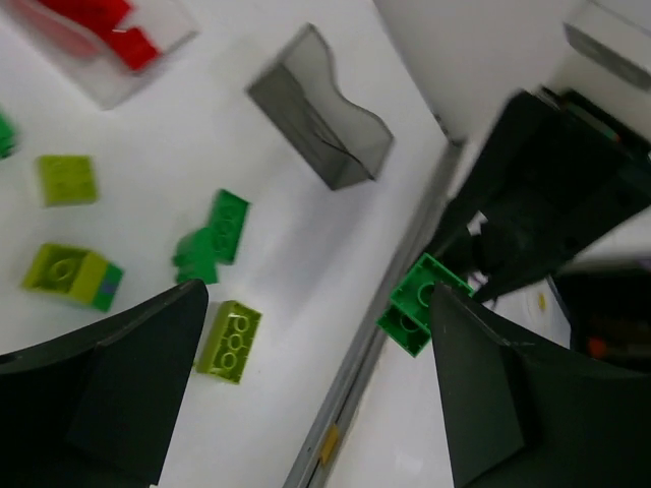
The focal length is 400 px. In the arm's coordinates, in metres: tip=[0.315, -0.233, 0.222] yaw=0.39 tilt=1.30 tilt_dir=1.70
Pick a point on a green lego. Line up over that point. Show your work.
Green lego: pixel (227, 350)
Going straight down, the gripper lands at: (126, 332)
Error right in the image ~ 0.076 m
Error up in the image ~ -0.010 m
Image right, in the arm's axes = (cos(yaw), sin(yaw)) = (cos(0.39), sin(0.39)) = (0.925, 0.380)
Image up, in the arm's axes = (-sin(yaw), cos(yaw)) = (-0.380, 0.925)
Move = error right * image right + error up * image up = 0.076 * (0.925, 0.380) + (-0.010) * (-0.380, 0.925) = (0.074, 0.020) m
New position = tip + move = (0.315, -0.233) + (0.074, 0.020) = (0.389, -0.213) m
Length of the move = sqrt(0.074**2 + 0.020**2) = 0.077 m
Lined up before the move (within 0.02 m)? 0.077 >= 0.02, so no
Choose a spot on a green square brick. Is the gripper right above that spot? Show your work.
Green square brick: pixel (412, 295)
Going straight down, the gripper lands at: (126, 332)
Error right in the image ~ 0.081 m
Error up in the image ~ 0.012 m
Image right, in the arm's axes = (cos(yaw), sin(yaw)) = (cos(0.39), sin(0.39)) = (0.925, 0.380)
Image up, in the arm's axes = (-sin(yaw), cos(yaw)) = (-0.380, 0.925)
Move = error right * image right + error up * image up = 0.081 * (0.925, 0.380) + 0.012 * (-0.380, 0.925) = (0.070, 0.042) m
New position = tip + move = (0.315, -0.233) + (0.070, 0.042) = (0.385, -0.191) m
Length of the move = sqrt(0.070**2 + 0.042**2) = 0.082 m
Lined up (within 0.02 m)? 0.082 >= 0.02, so no
